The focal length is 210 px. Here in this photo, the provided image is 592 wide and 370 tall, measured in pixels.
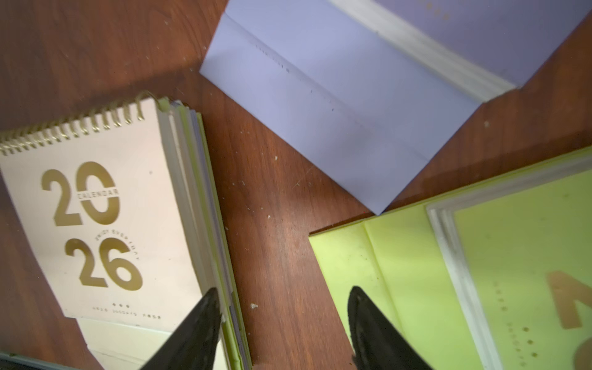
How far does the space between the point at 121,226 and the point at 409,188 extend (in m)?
0.174

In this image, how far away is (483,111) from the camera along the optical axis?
108 mm

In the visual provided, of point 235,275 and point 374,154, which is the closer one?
point 374,154

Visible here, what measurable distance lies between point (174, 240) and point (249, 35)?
12.3 cm

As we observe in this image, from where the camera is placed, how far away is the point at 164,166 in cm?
10.8

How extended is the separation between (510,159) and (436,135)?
37 mm

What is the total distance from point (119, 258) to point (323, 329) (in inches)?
5.81

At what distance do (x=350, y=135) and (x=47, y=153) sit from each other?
0.616 feet

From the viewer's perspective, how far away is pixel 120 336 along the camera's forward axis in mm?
160

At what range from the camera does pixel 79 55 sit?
0.170 m

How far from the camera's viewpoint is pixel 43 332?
10.17 inches

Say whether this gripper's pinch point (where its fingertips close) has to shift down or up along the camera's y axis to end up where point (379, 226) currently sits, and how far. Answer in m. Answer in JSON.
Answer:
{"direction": "up", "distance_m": 0.025}

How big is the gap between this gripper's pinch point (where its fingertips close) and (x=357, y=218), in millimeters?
67

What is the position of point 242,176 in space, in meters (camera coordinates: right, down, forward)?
(-0.032, -0.004, 0.150)

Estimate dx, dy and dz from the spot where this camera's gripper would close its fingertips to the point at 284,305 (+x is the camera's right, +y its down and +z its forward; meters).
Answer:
(-0.002, 0.038, 0.065)

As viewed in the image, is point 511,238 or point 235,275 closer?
point 511,238

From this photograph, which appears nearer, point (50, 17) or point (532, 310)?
point (532, 310)

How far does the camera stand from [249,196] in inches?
5.98

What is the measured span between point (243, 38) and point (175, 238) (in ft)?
0.391

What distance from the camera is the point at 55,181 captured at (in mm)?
133

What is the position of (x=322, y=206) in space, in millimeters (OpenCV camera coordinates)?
(24, 15, 139)

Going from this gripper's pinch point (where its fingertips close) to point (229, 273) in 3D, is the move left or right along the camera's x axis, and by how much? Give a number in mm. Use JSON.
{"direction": "left", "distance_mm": 46}

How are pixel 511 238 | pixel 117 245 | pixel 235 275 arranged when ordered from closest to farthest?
1. pixel 511 238
2. pixel 117 245
3. pixel 235 275

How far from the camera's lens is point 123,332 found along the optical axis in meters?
0.156

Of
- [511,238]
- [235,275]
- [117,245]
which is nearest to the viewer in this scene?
[511,238]

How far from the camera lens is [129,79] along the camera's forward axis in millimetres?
161

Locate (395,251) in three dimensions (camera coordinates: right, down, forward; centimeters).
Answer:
(6.7, 4.0, 12.8)
